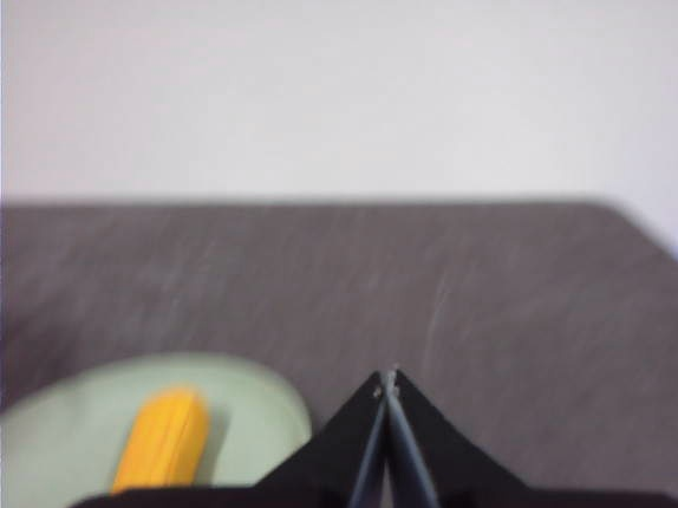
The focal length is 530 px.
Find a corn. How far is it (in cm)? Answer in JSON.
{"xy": [167, 441], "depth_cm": 29.7}
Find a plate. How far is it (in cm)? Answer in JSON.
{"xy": [254, 408], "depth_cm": 36.5}
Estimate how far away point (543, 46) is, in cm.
71.1
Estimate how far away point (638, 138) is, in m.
0.767
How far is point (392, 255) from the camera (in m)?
0.621
